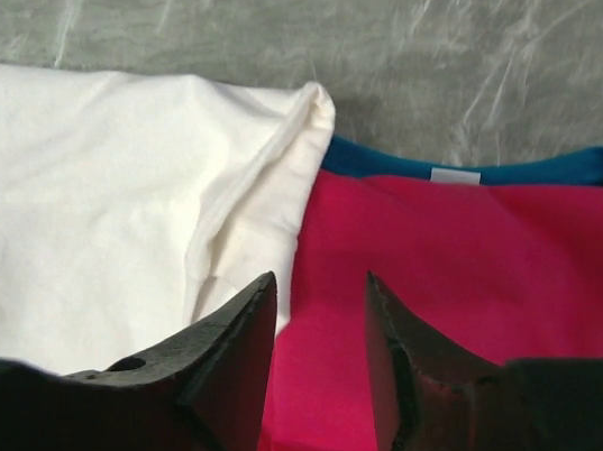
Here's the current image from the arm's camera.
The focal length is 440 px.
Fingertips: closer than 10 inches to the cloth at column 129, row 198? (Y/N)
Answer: Y
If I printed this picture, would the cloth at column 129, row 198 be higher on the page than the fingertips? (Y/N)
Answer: Y
